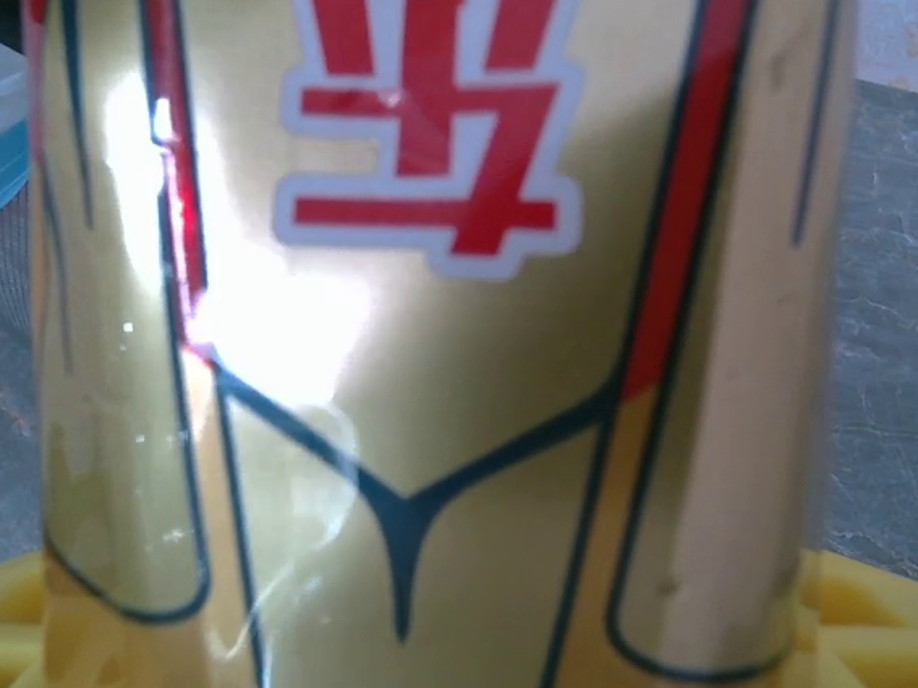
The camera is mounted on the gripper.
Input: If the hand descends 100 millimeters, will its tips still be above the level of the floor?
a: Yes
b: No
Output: a
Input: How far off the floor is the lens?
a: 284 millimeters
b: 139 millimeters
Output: a
